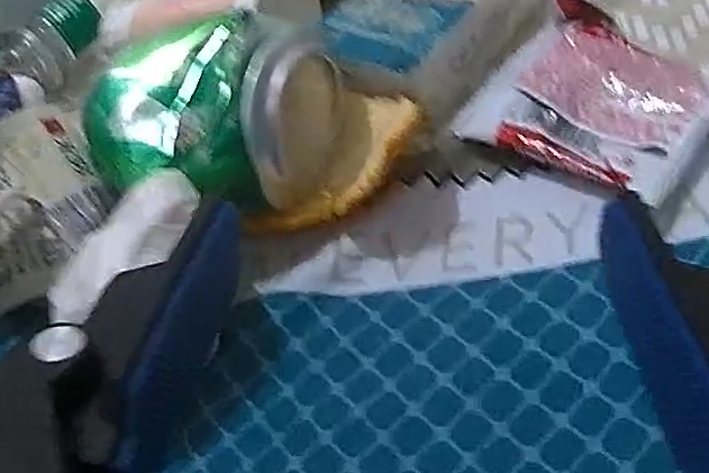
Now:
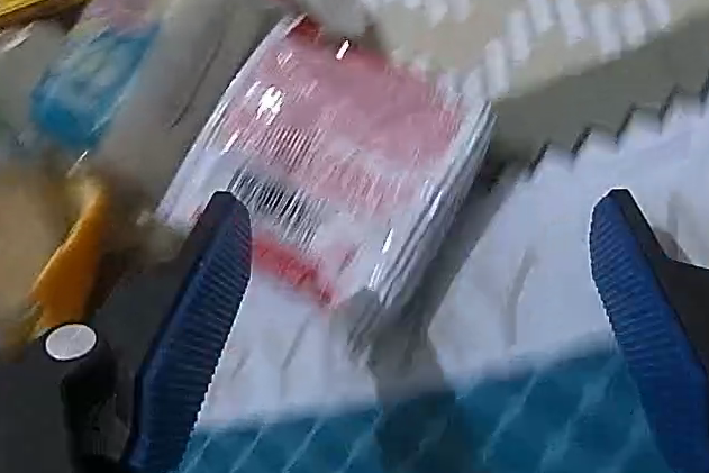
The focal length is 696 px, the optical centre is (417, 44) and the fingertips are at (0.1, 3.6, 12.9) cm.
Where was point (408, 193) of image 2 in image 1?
[671, 129]
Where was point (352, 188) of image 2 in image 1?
[623, 125]
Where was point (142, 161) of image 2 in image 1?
[433, 92]
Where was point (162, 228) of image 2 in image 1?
[453, 140]
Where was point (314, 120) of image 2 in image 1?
[592, 84]
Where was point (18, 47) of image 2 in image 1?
out of view
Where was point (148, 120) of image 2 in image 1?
[444, 64]
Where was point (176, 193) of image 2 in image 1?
[467, 118]
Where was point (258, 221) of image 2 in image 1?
[549, 140]
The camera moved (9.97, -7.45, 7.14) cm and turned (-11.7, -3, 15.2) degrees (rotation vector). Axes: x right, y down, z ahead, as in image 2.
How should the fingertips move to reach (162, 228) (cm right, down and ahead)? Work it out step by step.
Match in image 1: (453, 140)
Lens distortion: large, but it mostly cancels out here
With the camera's turn undone = (453, 140) rotated by (11.7, 3, -15.2) degrees = (494, -19)
Shift in x = 494 − 162 = 332 px
Pixels from centre = 494 − 417 = 77 px
Depth = (focal length × move right − pixels from centre × move ahead) ÷ shift = (696 × 9.97 − 77 × 7.14) ÷ 332 = (6939.12 − 549.78) ÷ 332 = 6389.34 ÷ 332 = 19.2 cm
Right of the camera ≈ -7.6 cm
Down from the camera ≈ 5.5 cm
Offset = (right, down, depth) − fingertips = (-7.6, 5.5, 19.2) − (0.1, 3.6, 12.9) = (-7.7, 1.9, 6.3) cm
If I closed now, would that point be between the fingertips? no
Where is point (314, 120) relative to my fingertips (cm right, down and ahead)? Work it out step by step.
Match in image 1: (592, 84)
Lens distortion: small
With the camera's turn undone = (592, 84) rotated by (11.7, 3, -15.2) degrees = (620, -112)
Shift in x = 620 − 314 = 306 px
Pixels from centre = 620 − 417 = 203 px
Depth = (focal length × move right − pixels from centre × move ahead) ÷ shift = (696 × 9.97 − 203 × 7.14) ÷ 306 = (6939.12 − 1449.42) ÷ 306 = 5489.7 ÷ 306 = 17.9 cm
Right of the camera = (x − centre x) × depth ÷ focal length = (314 − 417) × 17.9 ÷ 696 = -2.6 cm
Down from the camera = (y − centre y) × depth ÷ focal length = (120 − 44) × 17.9 ÷ 696 = 2.0 cm
Offset = (right, down, depth) − fingertips = (-2.6, 2.0, 17.9) − (0.1, 3.6, 12.9) = (-2.7, -1.6, 5.0) cm
If I closed now, would that point be between the fingertips? no
